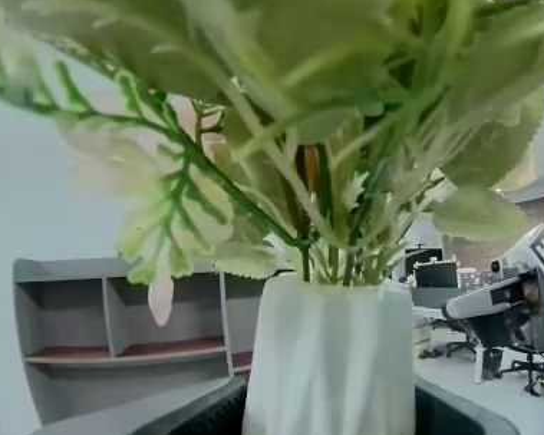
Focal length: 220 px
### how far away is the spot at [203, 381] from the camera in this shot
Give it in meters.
0.529 meters

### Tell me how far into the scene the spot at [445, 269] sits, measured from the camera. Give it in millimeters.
1669 millimeters

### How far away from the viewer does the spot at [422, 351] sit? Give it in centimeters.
186.0 centimeters

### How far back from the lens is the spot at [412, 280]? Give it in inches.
81.2 inches

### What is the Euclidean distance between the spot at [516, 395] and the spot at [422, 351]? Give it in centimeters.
128.0 centimeters

